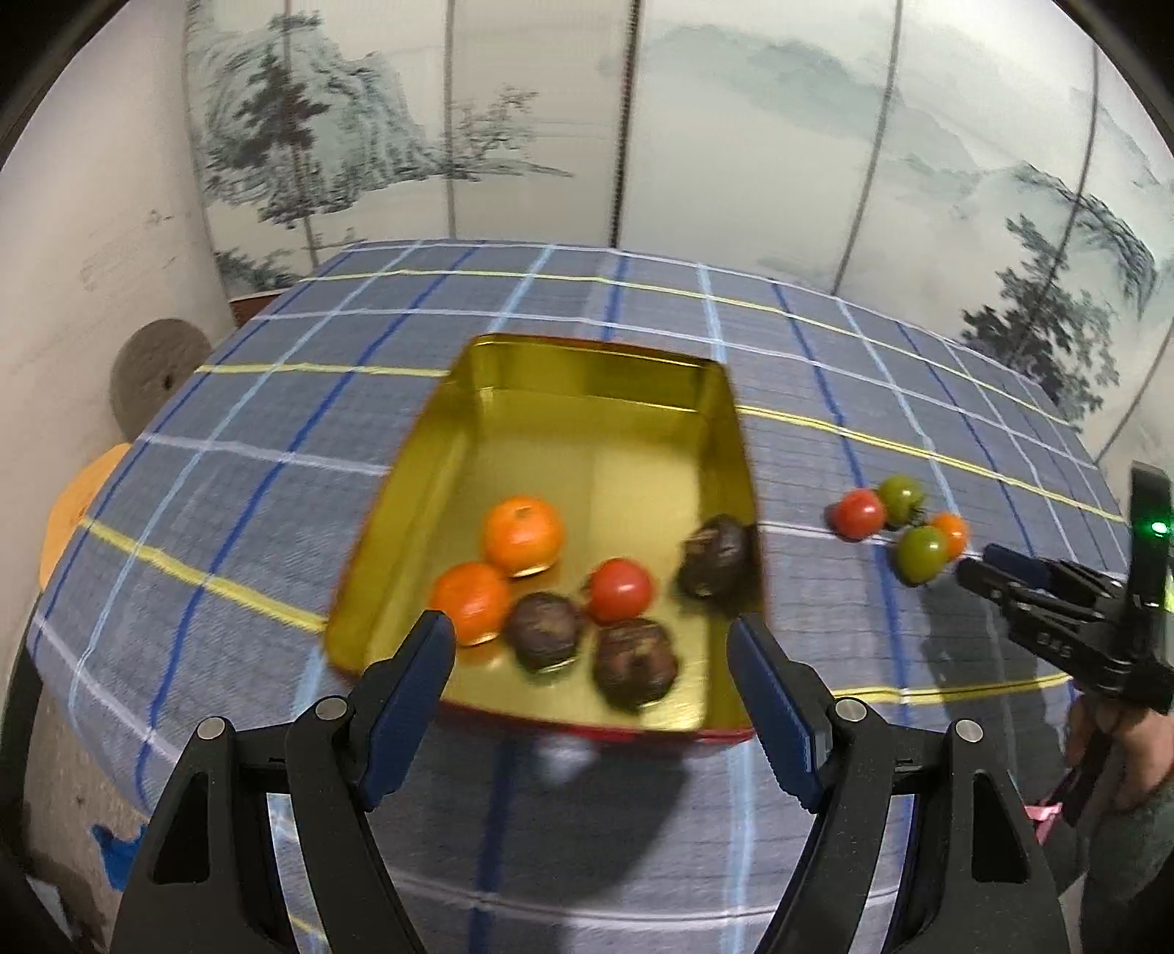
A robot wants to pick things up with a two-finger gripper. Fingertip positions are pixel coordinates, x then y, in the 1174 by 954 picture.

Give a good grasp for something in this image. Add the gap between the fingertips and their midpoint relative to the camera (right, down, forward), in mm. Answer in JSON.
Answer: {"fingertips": [[567, 647], [682, 630]], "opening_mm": 55, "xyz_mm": [18, 66, 201]}

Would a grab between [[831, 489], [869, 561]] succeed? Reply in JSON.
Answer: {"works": true}

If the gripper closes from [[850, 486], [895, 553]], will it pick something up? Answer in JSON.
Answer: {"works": false, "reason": "blocked"}

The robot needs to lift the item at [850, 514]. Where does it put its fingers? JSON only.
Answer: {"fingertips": [[835, 491], [872, 557]]}

